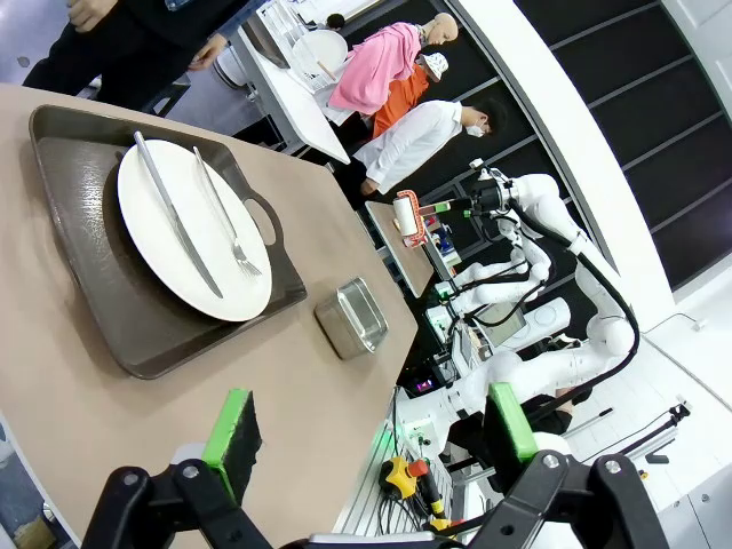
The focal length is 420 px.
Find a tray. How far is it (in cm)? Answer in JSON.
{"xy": [87, 236], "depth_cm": 32.4}
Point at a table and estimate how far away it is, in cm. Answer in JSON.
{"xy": [68, 400], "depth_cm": 24.0}
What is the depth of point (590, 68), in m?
3.907
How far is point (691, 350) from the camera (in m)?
3.207
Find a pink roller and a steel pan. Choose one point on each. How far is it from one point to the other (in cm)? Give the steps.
Pink roller: pixel (407, 220), depth ≈ 111.0 cm
Steel pan: pixel (351, 317), depth ≈ 70.8 cm
Difference in the image plane ≈ 26.5 cm
Depth difference = 111.0 − 70.8 = 40.2 cm
Total distance = √(difference in the image plane² + depth difference²) = √(26.5² + 40.2²) = 48.1 cm
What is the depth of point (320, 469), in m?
0.481
